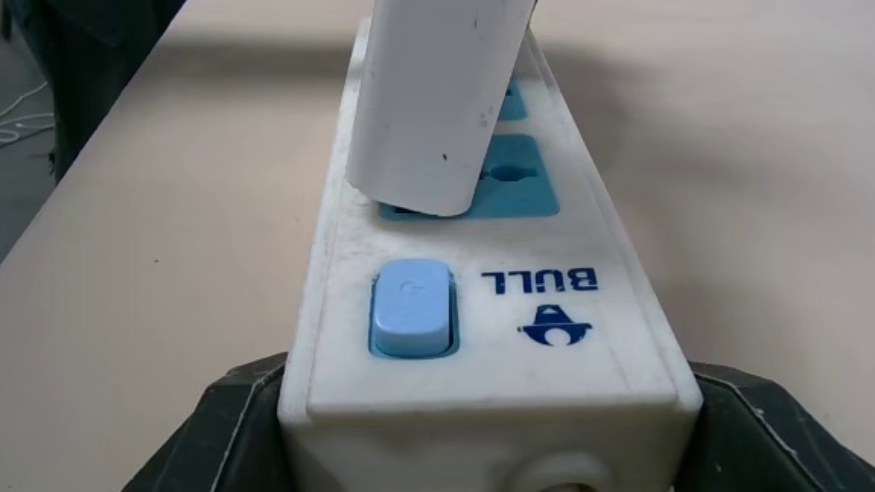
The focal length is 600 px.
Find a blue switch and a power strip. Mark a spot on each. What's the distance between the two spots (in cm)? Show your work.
Blue switch: at (413, 288), depth ≈ 8.8 cm
Power strip: at (501, 369), depth ≈ 8.1 cm
Gap across the image ≈ 1.6 cm
Depth gap = 8.8 - 8.1 = 0.7 cm
Straight-line distance = √(gap across the image² + depth gap²) = √(1.6² + 0.7²) = 1.7 cm
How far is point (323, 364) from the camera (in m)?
0.081
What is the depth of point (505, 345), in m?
0.084
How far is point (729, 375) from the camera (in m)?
0.081
